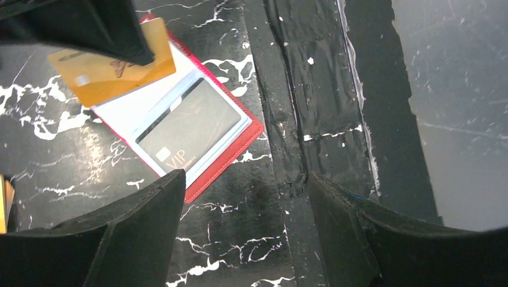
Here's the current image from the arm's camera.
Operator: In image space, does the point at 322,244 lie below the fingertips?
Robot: Yes.
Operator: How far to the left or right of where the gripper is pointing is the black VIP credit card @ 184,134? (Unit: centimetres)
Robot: Roughly 5.7 cm to the left for the black VIP credit card @ 184,134.
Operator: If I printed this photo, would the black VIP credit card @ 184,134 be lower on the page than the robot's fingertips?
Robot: No.
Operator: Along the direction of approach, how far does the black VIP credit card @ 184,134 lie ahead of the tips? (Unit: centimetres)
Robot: I'd say 7.8 cm.
